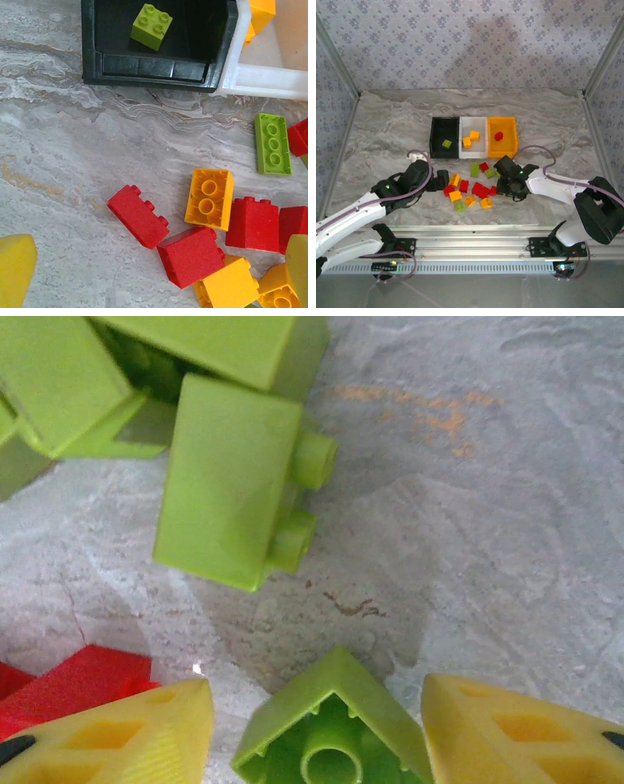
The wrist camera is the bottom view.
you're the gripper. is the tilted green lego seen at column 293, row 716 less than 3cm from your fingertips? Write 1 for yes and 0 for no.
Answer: 1
